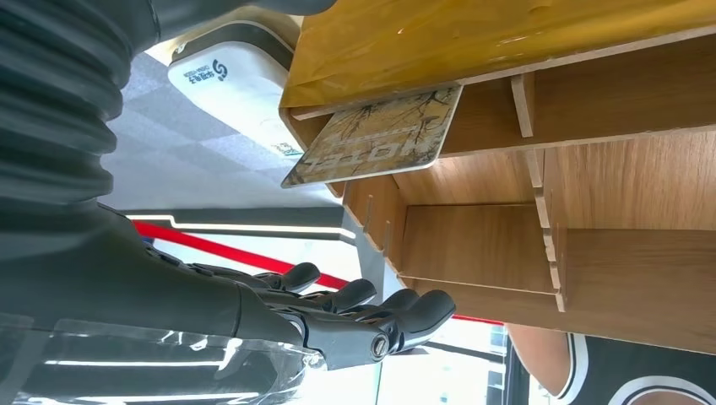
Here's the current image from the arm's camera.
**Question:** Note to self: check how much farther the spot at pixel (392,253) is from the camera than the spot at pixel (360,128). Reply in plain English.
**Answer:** The depth of the spot at pixel (392,253) exceeds that of the spot at pixel (360,128) by 11.2 cm.

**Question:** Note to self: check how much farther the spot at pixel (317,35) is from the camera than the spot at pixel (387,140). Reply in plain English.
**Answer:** The depth of the spot at pixel (317,35) exceeds that of the spot at pixel (387,140) by 5.6 cm.

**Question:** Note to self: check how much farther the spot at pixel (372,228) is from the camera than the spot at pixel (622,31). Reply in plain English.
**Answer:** The depth of the spot at pixel (372,228) exceeds that of the spot at pixel (622,31) by 13.0 cm.

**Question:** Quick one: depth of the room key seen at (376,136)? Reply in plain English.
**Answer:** The distance from the camera to the room key seen at (376,136) is 12.1 cm.

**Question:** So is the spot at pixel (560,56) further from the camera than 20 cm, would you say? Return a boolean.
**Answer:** false

